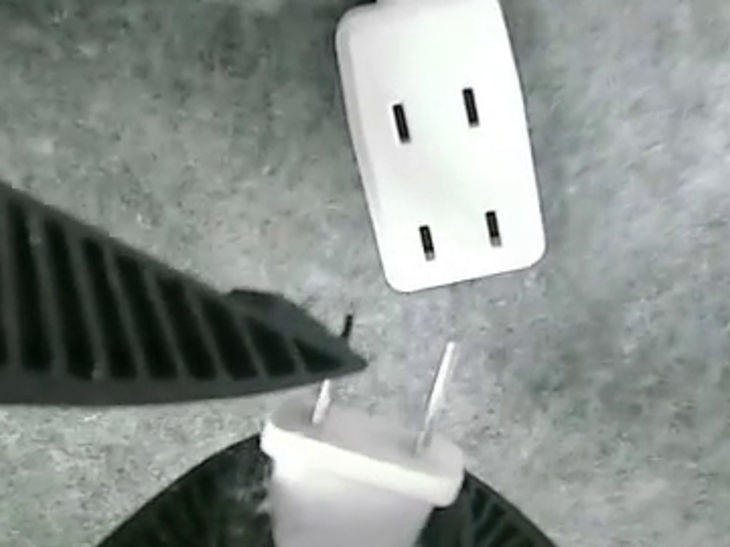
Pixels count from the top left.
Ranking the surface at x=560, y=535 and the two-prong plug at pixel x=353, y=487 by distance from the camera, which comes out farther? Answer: The surface at x=560, y=535.
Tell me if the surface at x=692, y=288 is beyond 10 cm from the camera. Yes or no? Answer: Yes.
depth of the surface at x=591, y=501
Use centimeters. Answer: Approx. 20.7 cm.
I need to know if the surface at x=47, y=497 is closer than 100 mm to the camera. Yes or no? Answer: No.
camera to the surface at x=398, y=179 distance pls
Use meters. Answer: Approx. 0.160 m.
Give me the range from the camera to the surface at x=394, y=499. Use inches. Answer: Approx. 4.5 in.
